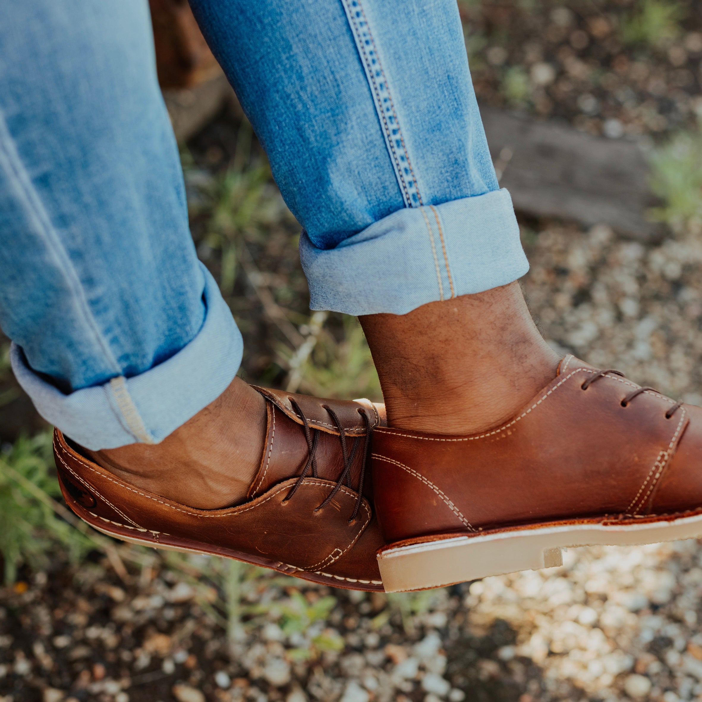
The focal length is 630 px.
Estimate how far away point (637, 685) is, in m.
1.43
